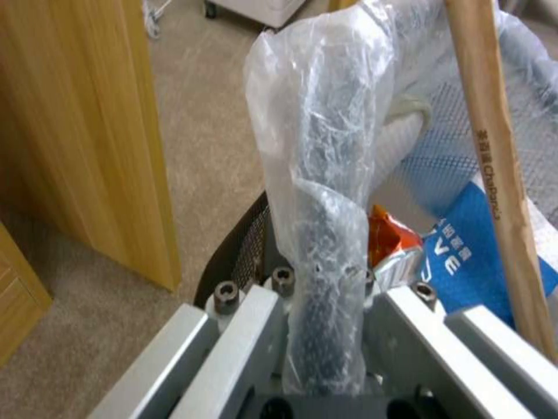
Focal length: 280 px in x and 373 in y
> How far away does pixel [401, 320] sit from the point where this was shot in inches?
3.2
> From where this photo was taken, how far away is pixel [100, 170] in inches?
14.6
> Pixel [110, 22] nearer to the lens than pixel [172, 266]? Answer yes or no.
Yes.
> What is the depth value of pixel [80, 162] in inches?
14.9
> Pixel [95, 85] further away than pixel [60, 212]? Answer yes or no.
No.
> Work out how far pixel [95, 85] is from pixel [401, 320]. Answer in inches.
13.3
